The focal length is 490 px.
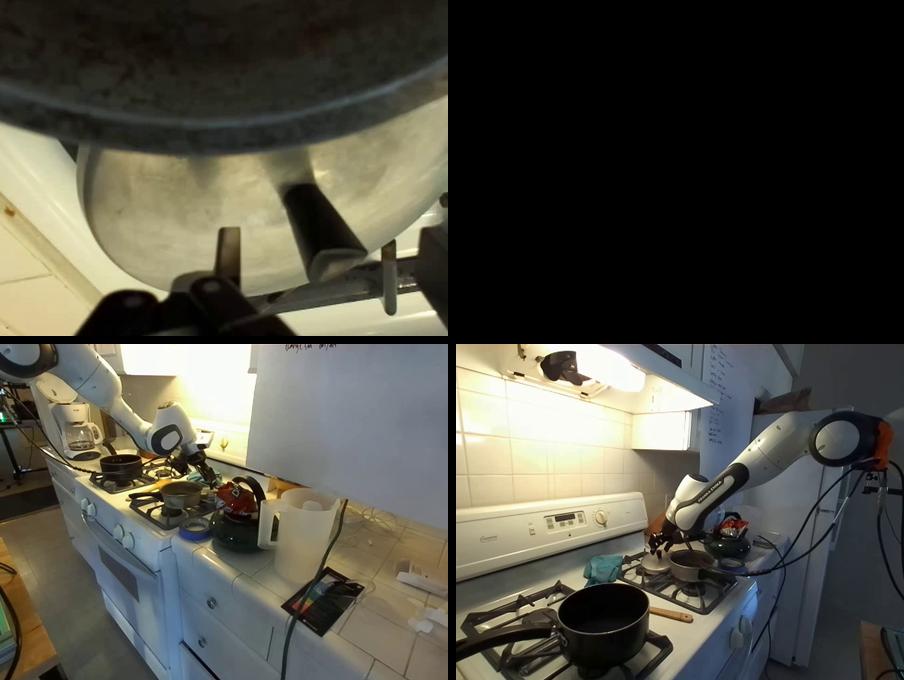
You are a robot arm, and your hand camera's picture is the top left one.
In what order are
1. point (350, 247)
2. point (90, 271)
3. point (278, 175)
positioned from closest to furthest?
point (350, 247), point (278, 175), point (90, 271)

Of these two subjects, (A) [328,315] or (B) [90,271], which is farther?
(A) [328,315]

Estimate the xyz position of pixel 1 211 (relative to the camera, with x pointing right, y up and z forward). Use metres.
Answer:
(-0.108, -0.022, 0.242)

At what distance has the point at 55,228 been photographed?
26.0cm

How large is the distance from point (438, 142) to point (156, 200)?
0.341 feet

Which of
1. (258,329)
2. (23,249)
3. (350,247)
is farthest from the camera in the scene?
(23,249)

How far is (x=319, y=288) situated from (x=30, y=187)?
193mm

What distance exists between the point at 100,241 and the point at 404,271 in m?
0.205

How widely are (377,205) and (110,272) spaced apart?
0.569 feet

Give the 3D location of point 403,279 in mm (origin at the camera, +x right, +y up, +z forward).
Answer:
(115, -71, 306)

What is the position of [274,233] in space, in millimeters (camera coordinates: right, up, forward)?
(20, -25, 187)

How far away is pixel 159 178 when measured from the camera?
0.163m

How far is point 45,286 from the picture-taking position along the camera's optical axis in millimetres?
286

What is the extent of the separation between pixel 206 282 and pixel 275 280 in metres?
0.101

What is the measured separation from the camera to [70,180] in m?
0.235

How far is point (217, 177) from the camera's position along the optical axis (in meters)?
0.165

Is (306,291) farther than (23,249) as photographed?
Yes

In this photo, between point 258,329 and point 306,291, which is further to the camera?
point 306,291

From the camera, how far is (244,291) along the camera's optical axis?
22.0cm

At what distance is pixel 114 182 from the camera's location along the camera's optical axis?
161 millimetres

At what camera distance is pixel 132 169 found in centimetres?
15.9

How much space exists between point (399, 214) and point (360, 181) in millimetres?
37

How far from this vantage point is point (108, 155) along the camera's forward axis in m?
0.154
